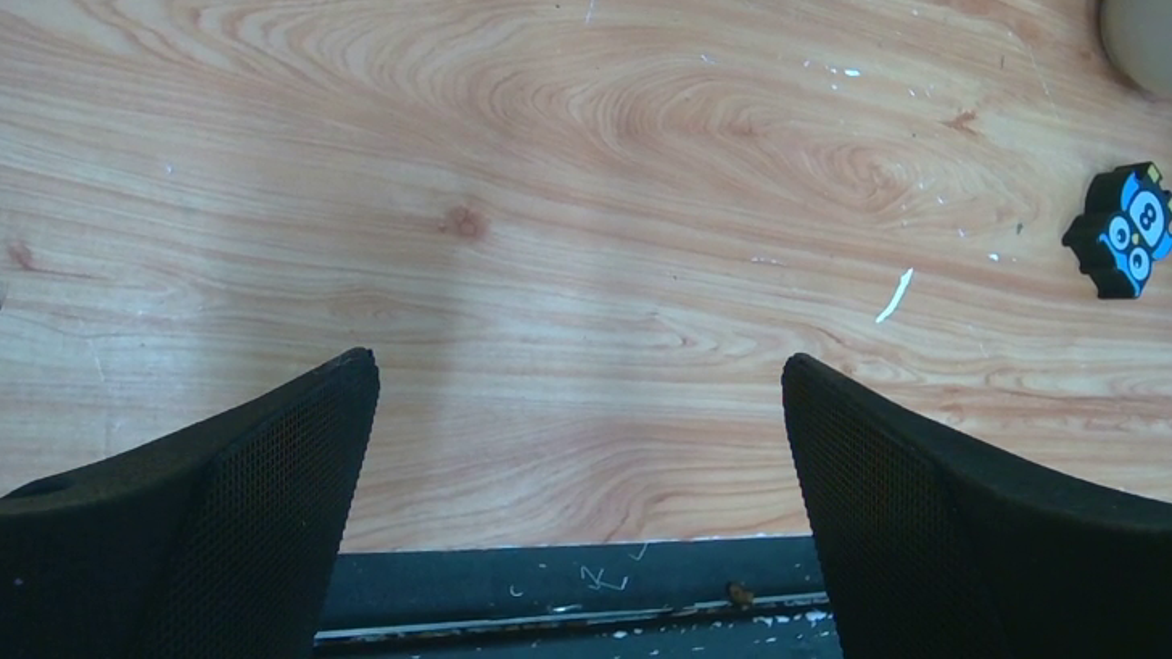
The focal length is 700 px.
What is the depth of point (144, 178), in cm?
21.1
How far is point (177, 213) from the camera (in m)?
0.214
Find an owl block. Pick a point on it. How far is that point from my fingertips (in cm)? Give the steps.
Where the fingertips would meet: pixel (575, 367), depth ≈ 14.9 cm
Owl block: pixel (1119, 237), depth ≈ 36.6 cm
Ahead = object depth − fingertip depth = 36.6 − 14.9 = 21.7 cm
Right of the fingertips ≈ 28.9 cm
Down from the fingertips ≈ -4.2 cm
Straight-line distance = √(ahead² + right² + down²) = √(21.7² + 28.9² + (-4.2)²) = 36.4 cm
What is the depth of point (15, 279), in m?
0.198
